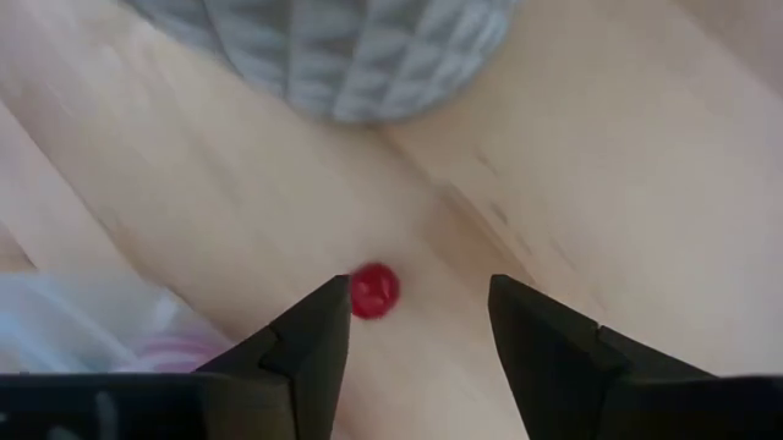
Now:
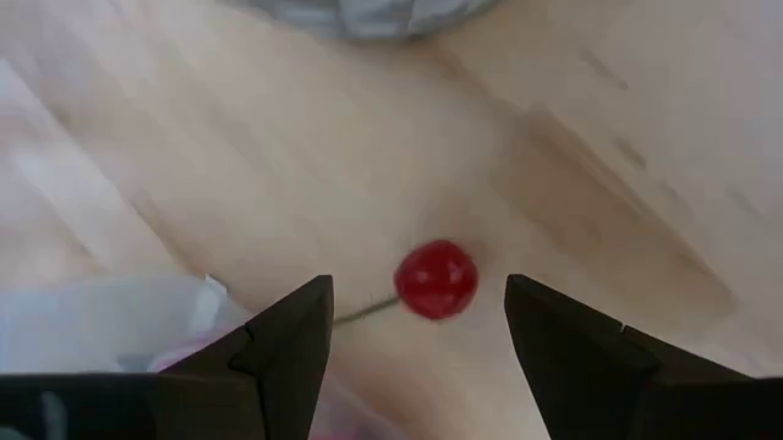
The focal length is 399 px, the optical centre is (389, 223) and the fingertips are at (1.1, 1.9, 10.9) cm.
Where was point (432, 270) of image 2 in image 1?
[370, 283]
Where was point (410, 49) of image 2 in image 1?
[366, 134]
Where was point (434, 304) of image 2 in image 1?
[370, 308]
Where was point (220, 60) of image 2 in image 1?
[217, 118]
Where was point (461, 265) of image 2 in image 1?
[391, 280]
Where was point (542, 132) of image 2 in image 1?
[450, 199]
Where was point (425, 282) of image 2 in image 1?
[364, 291]
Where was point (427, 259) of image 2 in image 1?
[367, 275]
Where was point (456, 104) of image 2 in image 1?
[395, 174]
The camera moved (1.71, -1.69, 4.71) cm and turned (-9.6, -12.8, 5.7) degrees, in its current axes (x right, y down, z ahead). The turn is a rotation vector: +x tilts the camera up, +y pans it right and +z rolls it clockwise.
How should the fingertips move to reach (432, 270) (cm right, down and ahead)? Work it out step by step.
In image 1: (370, 283)
Lens distortion: small
Corrected for the turn = (370, 283) rotated by (9.6, 12.8, -5.7) degrees = (462, 213)
Disparity in y = 213 - 270 = -57 px
Pixels from centre = 213 - 223 = -10 px
Depth = (focal length * move down - pixels from centre * move ahead) / disparity = (399 * (-1.69) - (-10) * 4.71) / (-57) = (-674.31 - (-47.1)) / (-57) = -627.21 / (-57) = 11.0 cm
Right of the camera = (x - centre x) * depth / focal length = (432 - 389) * 11.0 / 399 = 1.2 cm
Down from the camera = (y - centre y) * depth / focal length = (270 - 223) * 11.0 / 399 = 1.3 cm
Offset = (right, down, depth) - fingertips = (1.2, 1.3, 11.0) - (1.1, 1.9, 10.9) = (0.1, -0.6, 0.1) cm
Would the fingertips close on that exact spot? yes
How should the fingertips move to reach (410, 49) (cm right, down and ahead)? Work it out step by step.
In image 1: (366, 134)
Lens distortion: small
Corrected for the turn = (366, 134) rotated by (9.6, 12.8, -5.7) degrees = (444, 57)
Disparity in x = 444 - 410 = 34 px
Pixels from centre = 444 - 389 = 55 px
Depth = (focal length * move right - pixels from centre * move ahead) / disparity = (399 * 1.71 - 55 * 4.71) / 34 = (682.29 - 259.05) / 34 = 423.24 / 34 = 12.4 cm
Right of the camera = (x - centre x) * depth / focal length = (410 - 389) * 12.4 / 399 = 0.7 cm
Down from the camera = (y - centre y) * depth / focal length = (49 - 223) * 12.4 / 399 = -5.4 cm
Offset = (right, down, depth) - fingertips = (0.7, -5.4, 12.4) - (1.1, 1.9, 10.9) = (-0.4, -7.3, 1.5) cm
Would the fingertips close on that exact spot? no
